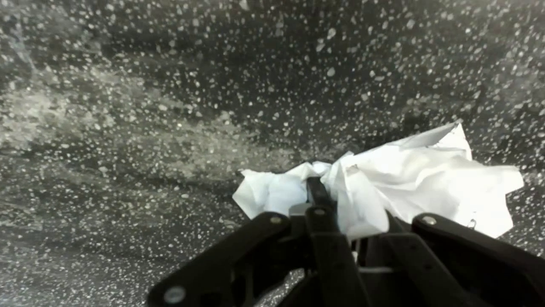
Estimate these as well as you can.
Q1. distance camera point <185, 87>
Use inches.
A1. 6.0 inches

Q2. What's the distance from my viewpoint to point <526, 87>, in inches?
A2. 5.7 inches

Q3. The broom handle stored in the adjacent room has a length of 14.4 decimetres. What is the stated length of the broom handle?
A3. The stated length of the broom handle is 14.4 decimetres.

Q4. I'm checking: the crumpled white paper tissue at <434, 183> further than 3 inches from the camera? True or false?
A4. true

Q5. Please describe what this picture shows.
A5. A black gripper is positioned at a crumpled white item that resembles paper, on a dark surface speckled with white.

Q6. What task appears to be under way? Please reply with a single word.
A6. Grasping

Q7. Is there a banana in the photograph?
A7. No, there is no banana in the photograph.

